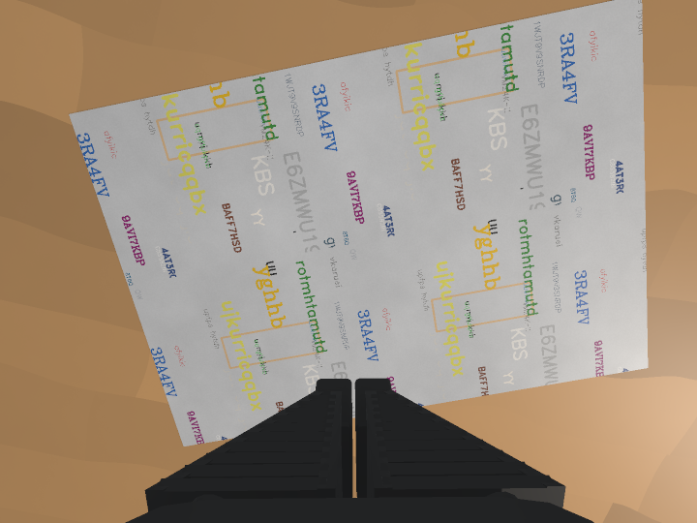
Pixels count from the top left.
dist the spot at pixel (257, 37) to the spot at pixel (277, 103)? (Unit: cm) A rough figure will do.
around 3cm
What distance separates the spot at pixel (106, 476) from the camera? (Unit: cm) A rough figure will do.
around 32cm
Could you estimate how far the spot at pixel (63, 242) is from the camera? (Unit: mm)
around 275mm
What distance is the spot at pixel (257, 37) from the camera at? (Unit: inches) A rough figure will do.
around 10in
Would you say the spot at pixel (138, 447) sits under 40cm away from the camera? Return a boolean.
true
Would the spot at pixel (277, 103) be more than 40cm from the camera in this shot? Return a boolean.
false
